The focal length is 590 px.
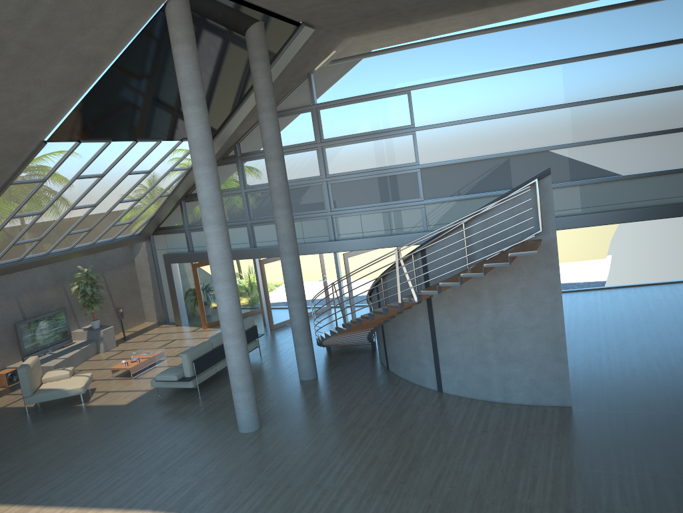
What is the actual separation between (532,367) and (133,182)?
9.99 meters

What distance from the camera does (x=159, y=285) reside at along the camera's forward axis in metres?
19.0

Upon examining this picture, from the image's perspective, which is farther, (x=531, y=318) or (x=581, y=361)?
(x=581, y=361)

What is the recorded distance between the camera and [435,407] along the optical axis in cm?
970

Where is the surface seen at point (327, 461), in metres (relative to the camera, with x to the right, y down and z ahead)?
(-0.19, 2.91, 8.42)

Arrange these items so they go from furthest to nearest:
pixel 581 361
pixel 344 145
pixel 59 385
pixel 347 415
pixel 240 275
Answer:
pixel 240 275 → pixel 344 145 → pixel 59 385 → pixel 581 361 → pixel 347 415

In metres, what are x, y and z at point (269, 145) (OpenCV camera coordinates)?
(-1.36, -2.11, 11.23)

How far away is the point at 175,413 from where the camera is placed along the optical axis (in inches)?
436

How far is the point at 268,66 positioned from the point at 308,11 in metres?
1.40

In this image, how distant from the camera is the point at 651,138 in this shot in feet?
43.2

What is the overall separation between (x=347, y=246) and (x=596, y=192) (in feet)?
19.8

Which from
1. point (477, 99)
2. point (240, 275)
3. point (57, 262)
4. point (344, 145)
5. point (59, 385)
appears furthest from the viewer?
point (240, 275)

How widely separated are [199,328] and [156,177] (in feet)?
16.6

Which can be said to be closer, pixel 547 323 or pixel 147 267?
pixel 547 323

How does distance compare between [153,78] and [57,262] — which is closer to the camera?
[153,78]

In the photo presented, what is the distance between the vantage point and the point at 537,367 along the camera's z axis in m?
9.12

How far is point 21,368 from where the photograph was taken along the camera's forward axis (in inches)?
474

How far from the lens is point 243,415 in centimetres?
974

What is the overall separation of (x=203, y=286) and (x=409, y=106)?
796 cm

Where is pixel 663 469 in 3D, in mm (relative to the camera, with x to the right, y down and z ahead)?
(3833, 2533, 7030)

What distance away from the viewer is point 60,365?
14.7m

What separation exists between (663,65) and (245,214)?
35.2 feet

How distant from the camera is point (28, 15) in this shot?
7.45m
